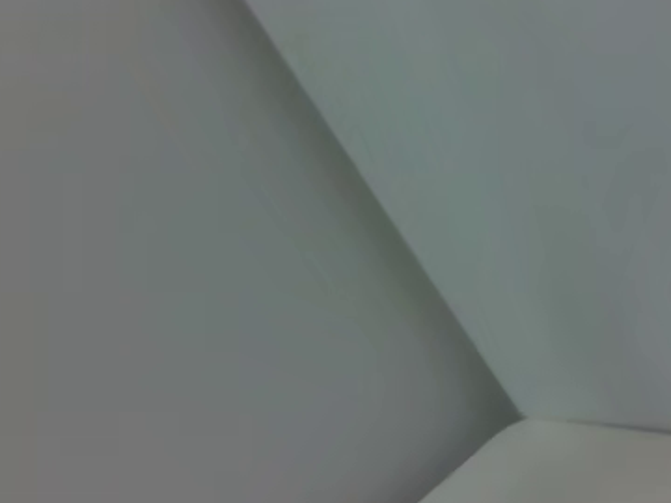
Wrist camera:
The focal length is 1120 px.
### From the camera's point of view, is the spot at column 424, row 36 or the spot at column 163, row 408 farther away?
spot at column 163, row 408

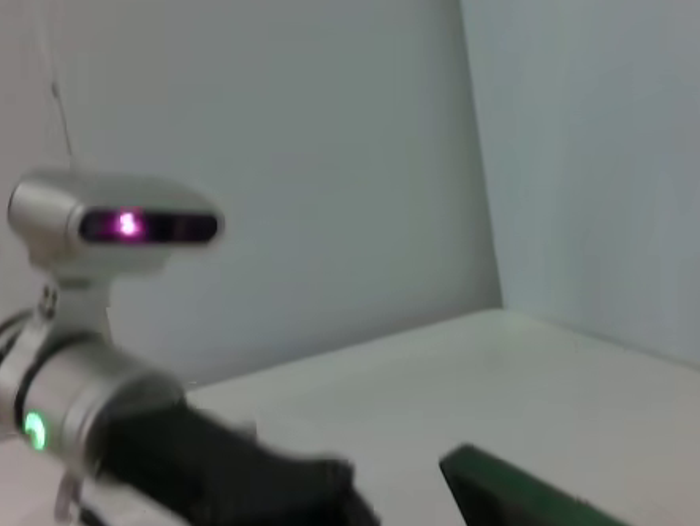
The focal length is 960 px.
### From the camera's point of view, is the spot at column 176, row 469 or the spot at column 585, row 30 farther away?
spot at column 585, row 30

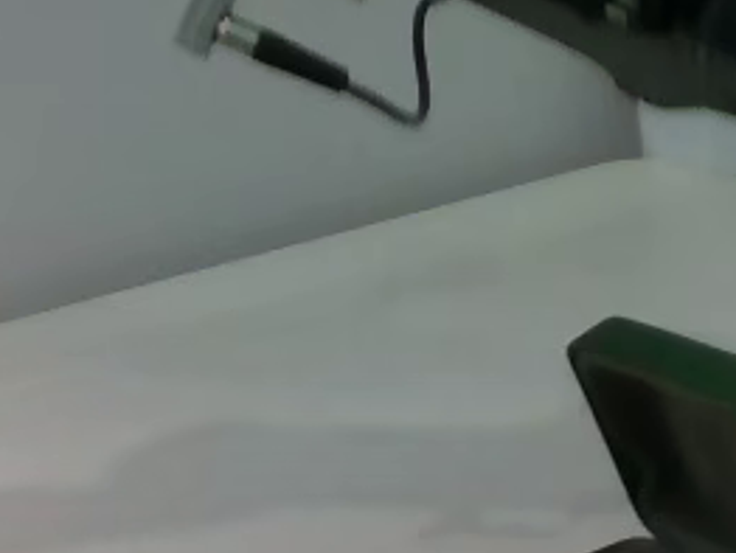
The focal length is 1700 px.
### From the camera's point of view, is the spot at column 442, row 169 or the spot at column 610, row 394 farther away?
spot at column 442, row 169

